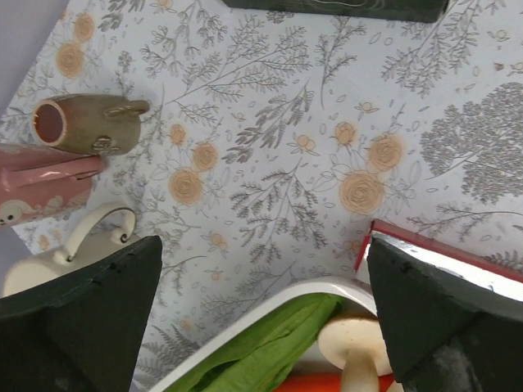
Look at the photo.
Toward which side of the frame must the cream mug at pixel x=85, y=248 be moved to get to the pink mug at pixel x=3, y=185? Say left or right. left
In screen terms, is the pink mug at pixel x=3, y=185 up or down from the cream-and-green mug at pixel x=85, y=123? down
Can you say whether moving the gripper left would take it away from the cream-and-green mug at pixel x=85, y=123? no
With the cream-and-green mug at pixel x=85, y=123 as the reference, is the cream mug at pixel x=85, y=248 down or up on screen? down
